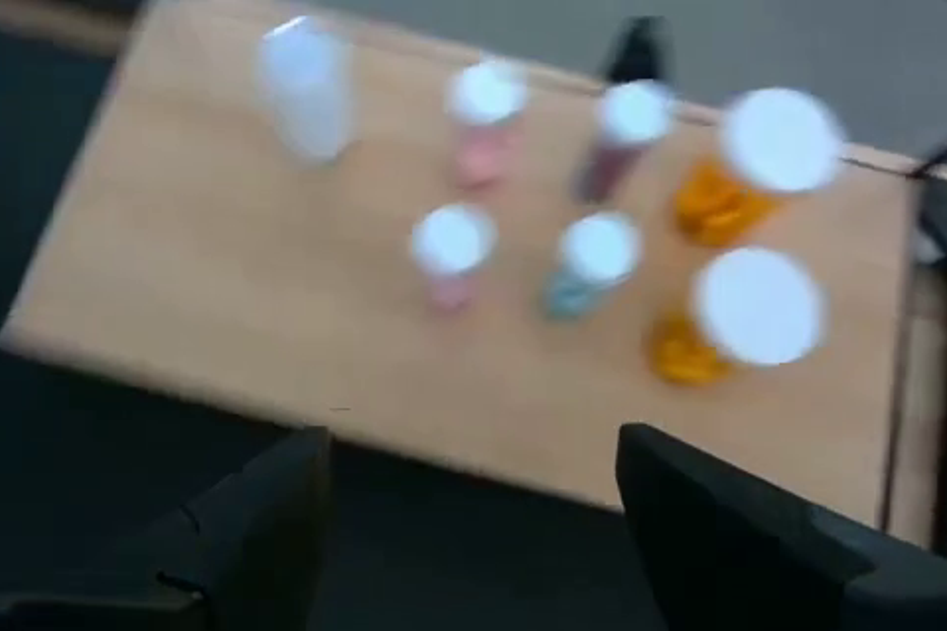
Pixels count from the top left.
A grasp on the white cap seen at (758, 294) requires a jaw opening of about 2 inches.
The range from the camera to the white bottle seen at (302, 58) is 10 inches.
The range from the camera to the white cap seen at (758, 294) is 9 inches.
